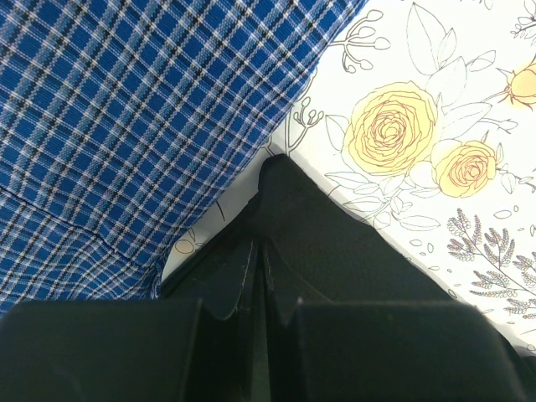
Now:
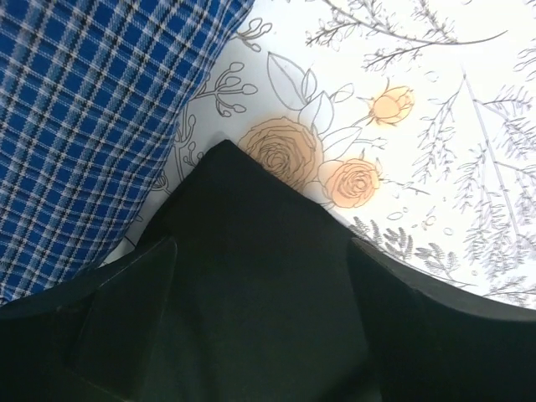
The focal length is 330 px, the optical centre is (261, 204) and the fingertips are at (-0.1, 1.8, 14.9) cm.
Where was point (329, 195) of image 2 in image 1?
[437, 179]
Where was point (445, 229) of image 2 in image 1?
out of view
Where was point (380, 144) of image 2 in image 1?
[508, 127]
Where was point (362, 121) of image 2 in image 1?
[494, 98]
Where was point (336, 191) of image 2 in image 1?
[446, 175]
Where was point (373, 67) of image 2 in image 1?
[524, 33]
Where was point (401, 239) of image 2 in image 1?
[503, 242]
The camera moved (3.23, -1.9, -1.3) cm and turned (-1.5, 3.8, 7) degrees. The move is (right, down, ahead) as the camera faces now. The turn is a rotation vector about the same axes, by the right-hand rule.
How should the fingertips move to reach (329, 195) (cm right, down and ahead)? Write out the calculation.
Match in image 1: (437, 179)
Lens distortion: small
Without the rotation = (437, 179) rotated by (1.5, -3.8, -7) degrees = (406, 152)
Disparity in x = 406 - 329 = 77 px
Pixels from centre = 406 - 261 = 145 px
Depth = (focal length × move right - pixels from centre × move ahead) / disparity = (330 × 3.23 - 145 × (-1.3)) / 77 = (1065.9 - (-188.5)) / 77 = 1254.4 / 77 = 16.3 cm
Right of the camera = (x - centre x) × depth / focal length = (329 - 261) × 16.3 / 330 = 3.4 cm
Down from the camera = (y - centre y) × depth / focal length = (195 - 204) × 16.3 / 330 = -0.4 cm
From the fingertips = (right, down, depth) - fingertips = (3.4, -0.4, 16.3) - (-0.1, 1.8, 14.9) = (3.5, -2.2, 1.4) cm
Between the fingers? no
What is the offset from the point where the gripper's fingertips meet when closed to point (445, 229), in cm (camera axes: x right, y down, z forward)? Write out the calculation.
Match in image 1: out of view, so can't triangulate
Estimated depth ≈ 18.6 cm
Right of the camera = (x - centre x) × depth / focal length = (445 - 261) × 18.6 / 330 = 10.4 cm
Down from the camera = (y - centre y) × depth / focal length = (229 - 204) × 18.6 / 330 = 1.4 cm
From the fingertips = (right, down, depth) - fingertips = (10.4, 1.4, 18.6) - (-0.1, 1.8, 14.9) = (10.5, -0.4, 3.7) cm
Between the fingers? no
